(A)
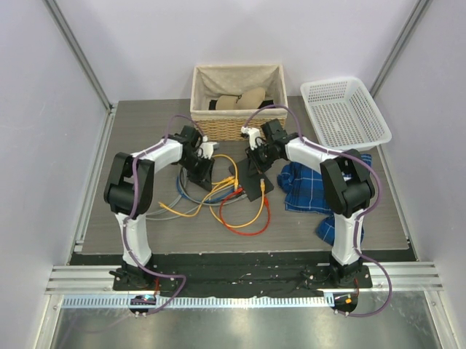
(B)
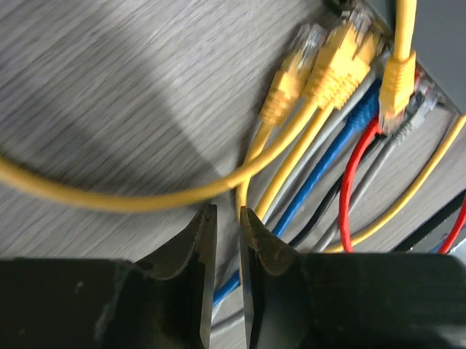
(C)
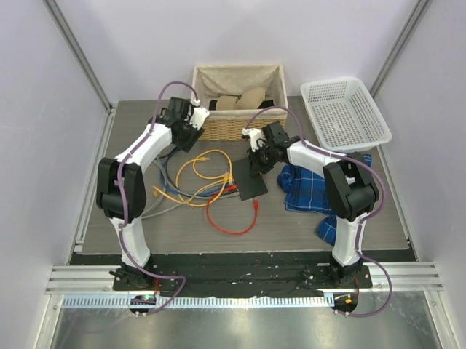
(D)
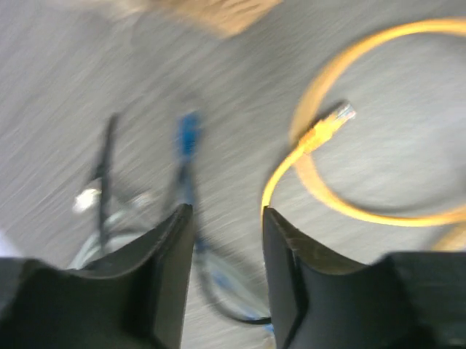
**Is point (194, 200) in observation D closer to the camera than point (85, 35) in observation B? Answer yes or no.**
no

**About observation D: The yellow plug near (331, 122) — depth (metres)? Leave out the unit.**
0.207

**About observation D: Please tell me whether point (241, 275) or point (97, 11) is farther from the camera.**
point (241, 275)

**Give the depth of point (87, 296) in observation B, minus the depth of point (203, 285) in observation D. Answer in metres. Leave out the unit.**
-0.257

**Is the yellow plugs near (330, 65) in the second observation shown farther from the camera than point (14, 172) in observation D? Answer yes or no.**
no

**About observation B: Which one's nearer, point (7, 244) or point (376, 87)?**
point (7, 244)

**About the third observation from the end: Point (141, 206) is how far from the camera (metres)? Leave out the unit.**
0.124

